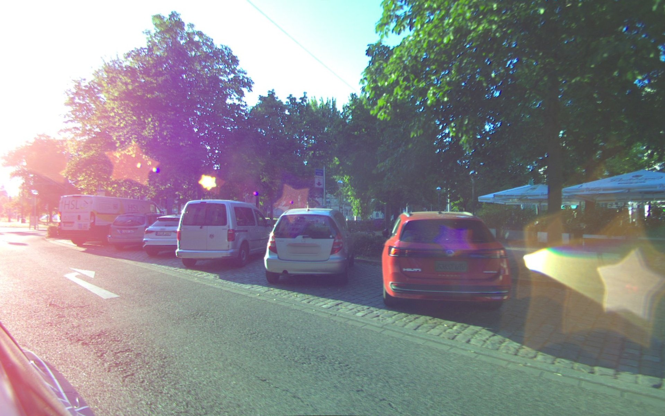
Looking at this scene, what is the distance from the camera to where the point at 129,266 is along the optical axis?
10441 mm

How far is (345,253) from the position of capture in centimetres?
693

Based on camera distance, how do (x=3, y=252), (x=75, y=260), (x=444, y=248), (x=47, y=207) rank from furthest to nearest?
(x=47, y=207) > (x=3, y=252) > (x=75, y=260) > (x=444, y=248)

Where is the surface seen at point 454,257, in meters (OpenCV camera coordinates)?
(1.64, 0.63, 4.47)

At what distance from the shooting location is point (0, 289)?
23.6ft

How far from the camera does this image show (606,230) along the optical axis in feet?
41.6

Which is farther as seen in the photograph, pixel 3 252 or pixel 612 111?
pixel 3 252

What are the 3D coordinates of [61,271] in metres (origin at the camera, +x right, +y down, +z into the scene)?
(-7.41, 1.74, 9.63)

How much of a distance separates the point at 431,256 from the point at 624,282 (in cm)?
480

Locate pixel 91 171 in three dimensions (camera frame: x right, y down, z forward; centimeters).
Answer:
(-1339, -198, 1962)

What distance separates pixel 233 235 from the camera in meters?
8.98

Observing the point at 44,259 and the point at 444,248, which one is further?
the point at 44,259

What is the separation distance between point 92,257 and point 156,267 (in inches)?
187

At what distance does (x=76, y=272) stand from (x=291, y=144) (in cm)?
1407

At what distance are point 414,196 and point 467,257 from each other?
41.5 ft

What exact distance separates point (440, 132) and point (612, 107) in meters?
4.20

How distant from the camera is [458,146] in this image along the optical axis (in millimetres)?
9291

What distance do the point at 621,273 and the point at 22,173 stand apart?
8529cm

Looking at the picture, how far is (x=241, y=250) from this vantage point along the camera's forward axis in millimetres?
9344

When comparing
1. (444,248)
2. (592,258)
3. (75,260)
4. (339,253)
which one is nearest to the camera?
(444,248)

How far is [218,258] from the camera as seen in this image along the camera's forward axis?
880 cm

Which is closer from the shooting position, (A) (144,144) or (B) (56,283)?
(B) (56,283)

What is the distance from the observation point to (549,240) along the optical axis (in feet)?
25.4
